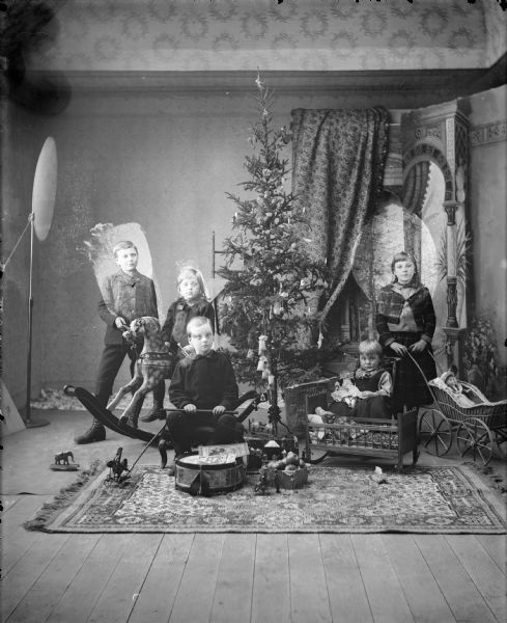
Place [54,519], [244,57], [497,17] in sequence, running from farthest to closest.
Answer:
[244,57] → [497,17] → [54,519]

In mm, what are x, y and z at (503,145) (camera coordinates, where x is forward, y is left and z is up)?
(6699, -2396, 1586)

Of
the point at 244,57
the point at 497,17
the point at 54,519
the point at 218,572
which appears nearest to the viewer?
the point at 218,572

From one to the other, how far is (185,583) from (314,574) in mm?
685

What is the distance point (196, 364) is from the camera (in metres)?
5.95

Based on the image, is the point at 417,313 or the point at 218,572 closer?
the point at 218,572

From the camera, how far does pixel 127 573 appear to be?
3.71 m

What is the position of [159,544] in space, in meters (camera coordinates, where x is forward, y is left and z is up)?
(4.12, 0.56, -1.37)

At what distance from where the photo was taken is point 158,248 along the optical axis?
295 inches

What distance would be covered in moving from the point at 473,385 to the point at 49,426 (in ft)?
13.3

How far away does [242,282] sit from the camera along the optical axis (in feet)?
20.1

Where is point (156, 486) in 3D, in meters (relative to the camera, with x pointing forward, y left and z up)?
(5.26, 0.73, -1.31)

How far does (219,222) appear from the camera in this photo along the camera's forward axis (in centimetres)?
744

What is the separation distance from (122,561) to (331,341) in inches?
152

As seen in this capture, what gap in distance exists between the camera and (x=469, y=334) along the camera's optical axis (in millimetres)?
6859

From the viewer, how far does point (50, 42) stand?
19.6ft

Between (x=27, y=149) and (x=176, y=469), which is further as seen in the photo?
(x=27, y=149)

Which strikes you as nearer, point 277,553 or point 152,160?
point 277,553

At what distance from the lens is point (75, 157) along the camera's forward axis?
283 inches

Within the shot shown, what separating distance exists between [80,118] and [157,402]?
299cm

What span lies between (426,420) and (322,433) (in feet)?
4.13

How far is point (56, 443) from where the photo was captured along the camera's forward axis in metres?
6.31

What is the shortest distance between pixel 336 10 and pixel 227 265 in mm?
2285
